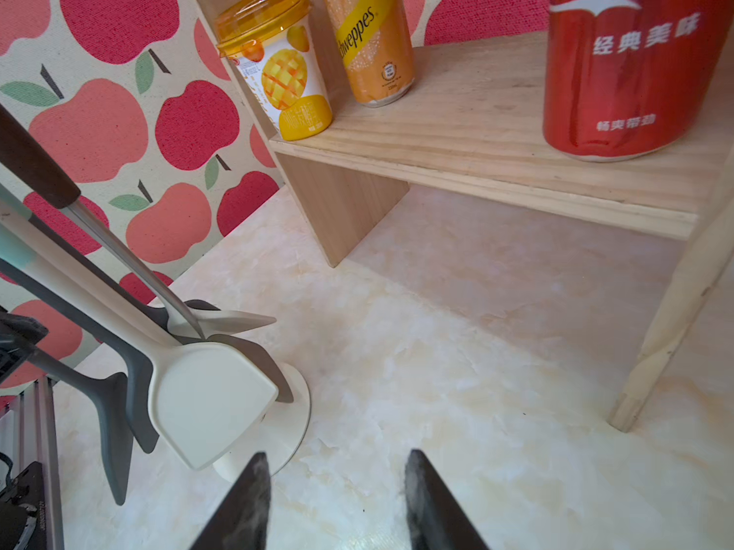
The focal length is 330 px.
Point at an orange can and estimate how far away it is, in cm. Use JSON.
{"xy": [372, 35], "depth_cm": 28.4}
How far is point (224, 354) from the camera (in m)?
0.286
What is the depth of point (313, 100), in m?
0.325
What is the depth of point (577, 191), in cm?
17.2
